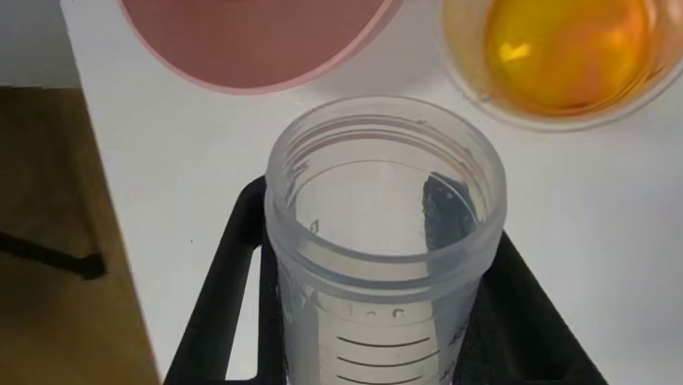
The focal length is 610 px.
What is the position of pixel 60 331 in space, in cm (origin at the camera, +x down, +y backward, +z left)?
(35.6, -149.2, 72.1)

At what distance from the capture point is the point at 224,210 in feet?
1.19

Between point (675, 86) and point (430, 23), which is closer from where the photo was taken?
point (675, 86)

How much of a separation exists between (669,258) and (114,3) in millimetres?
339

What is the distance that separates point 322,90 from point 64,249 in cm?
134.6

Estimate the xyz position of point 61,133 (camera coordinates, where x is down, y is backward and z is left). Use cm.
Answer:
(-14.4, -145.5, 69.2)

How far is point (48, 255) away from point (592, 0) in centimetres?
134.6

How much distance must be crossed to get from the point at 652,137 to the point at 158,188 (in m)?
0.28

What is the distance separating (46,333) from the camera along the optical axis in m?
1.51

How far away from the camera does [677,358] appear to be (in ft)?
0.93

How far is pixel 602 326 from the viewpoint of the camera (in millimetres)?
294

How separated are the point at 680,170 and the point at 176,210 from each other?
0.899 feet

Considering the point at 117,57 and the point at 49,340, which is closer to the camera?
the point at 117,57

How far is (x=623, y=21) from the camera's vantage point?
0.28 m

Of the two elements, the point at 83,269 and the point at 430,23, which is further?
the point at 83,269

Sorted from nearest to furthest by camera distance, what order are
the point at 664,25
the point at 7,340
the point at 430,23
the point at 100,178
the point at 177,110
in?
the point at 664,25 → the point at 430,23 → the point at 177,110 → the point at 100,178 → the point at 7,340

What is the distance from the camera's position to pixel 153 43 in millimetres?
275

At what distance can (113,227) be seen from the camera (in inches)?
55.81

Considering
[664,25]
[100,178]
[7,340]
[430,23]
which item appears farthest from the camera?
[7,340]

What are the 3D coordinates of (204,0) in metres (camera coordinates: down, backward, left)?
(-0.098, -0.310, 0.071)

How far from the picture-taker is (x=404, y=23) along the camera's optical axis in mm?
316

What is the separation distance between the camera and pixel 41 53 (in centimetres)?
77.3

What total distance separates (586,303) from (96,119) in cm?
31.1
